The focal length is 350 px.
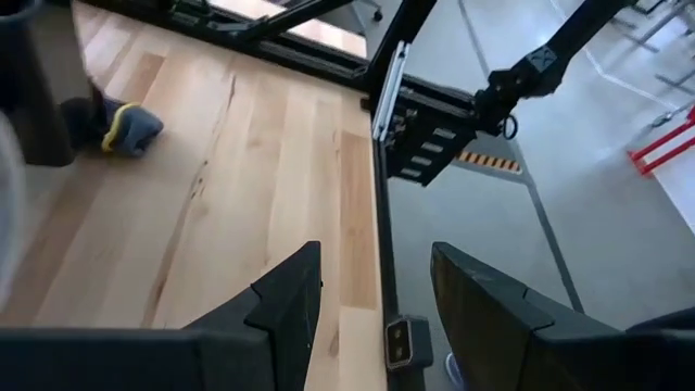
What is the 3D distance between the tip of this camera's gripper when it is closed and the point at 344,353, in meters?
0.289

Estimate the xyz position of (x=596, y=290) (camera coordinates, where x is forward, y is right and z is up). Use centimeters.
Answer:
(170.5, 120.9, -45.0)

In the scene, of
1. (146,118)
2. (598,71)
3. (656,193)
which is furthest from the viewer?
(598,71)

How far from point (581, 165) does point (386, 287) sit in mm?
2486

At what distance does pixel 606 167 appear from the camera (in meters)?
2.463

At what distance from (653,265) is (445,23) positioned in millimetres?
2249

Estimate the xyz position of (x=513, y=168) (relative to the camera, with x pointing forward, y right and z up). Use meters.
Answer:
(2.032, 0.946, 0.172)

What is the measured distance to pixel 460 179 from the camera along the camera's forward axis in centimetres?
179.5

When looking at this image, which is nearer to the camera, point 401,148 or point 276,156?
point 276,156

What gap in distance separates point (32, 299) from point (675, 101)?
5.135 metres

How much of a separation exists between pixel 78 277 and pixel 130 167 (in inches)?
5.04

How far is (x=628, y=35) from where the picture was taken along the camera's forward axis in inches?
182.65

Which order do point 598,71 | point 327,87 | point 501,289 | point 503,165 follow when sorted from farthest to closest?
point 598,71
point 503,165
point 327,87
point 501,289

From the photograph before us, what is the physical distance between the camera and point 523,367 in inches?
2.40

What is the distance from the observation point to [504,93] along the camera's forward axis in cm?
62.8

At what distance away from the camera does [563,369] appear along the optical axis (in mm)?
52

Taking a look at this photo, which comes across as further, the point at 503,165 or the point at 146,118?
the point at 503,165

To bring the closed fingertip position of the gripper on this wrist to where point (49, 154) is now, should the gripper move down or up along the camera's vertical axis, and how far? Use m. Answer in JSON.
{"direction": "up", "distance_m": 0.056}

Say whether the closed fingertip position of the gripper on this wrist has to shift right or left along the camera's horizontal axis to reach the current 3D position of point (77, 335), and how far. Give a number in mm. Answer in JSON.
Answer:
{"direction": "left", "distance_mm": 37}

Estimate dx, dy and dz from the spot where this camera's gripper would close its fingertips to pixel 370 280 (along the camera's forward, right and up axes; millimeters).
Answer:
(311, 15, -79)

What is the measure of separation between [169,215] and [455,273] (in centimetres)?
35.8

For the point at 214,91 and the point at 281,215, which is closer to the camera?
the point at 281,215

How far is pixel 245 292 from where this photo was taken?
0.070 metres

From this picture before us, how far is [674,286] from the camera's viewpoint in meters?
1.967

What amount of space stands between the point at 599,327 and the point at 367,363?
340mm

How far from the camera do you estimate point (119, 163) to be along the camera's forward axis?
1.255 feet

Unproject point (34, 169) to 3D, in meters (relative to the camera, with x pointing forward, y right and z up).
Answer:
(0.345, -0.313, 0.028)
